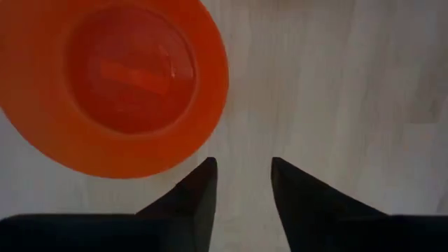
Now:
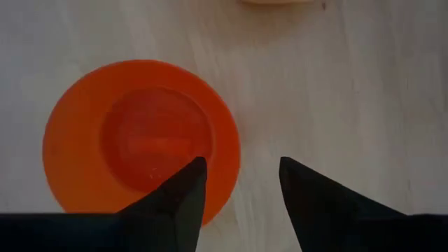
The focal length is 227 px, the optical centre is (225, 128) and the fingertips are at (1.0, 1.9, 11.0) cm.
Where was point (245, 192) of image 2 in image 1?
[212, 151]
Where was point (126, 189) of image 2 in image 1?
[90, 121]
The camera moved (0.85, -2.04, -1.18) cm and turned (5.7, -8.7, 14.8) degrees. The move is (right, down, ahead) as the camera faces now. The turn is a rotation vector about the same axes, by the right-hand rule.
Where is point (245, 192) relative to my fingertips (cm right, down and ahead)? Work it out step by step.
In image 1: (212, 151)
Lens distortion: small
Without the rotation = (212, 151) rotated by (-5.7, 8.7, -14.8) degrees = (256, 172)
Shift in y = 172 - 192 = -20 px
Pixels from centre = 172 - 128 = 44 px
Depth = (focal length × move down - pixels from centre × move ahead) / shift = (227 × (-2.04) - 44 × (-1.18)) / (-20) = (-463.08 - (-51.92)) / (-20) = -411.16 / (-20) = 20.6 cm
Right of the camera = (x - centre x) × depth / focal length = (245 - 225) × 20.6 / 227 = 1.8 cm
Down from the camera = (y - centre y) × depth / focal length = (192 - 128) × 20.6 / 227 = 5.8 cm
From the fingertips = (right, down, depth) - fingertips = (1.8, 5.8, 20.6) - (1.0, 1.9, 11.0) = (0.8, 3.9, 9.6) cm
Between the fingers? no
